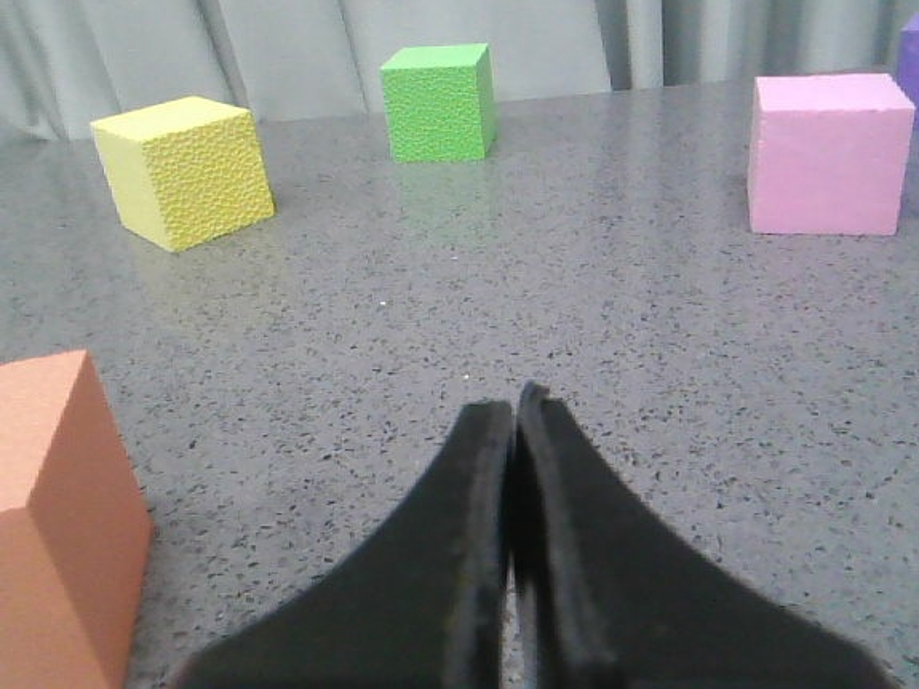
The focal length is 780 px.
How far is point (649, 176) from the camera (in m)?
0.45
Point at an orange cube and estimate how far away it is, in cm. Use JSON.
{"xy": [58, 513], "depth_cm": 16.6}
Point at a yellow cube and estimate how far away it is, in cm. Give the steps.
Pixel: (183, 171)
Opposite edges: (111, 193), (260, 153)
Span in pixels = sqrt((260 - 111)^2 + (193 - 153)^2) = 154 px
Physical span ≈ 8.5 cm
Depth = focal length * physical span / span in pixels = 780 * 8.5 / 154 = 43.1 cm
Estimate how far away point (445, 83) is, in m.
0.48
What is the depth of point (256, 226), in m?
0.43
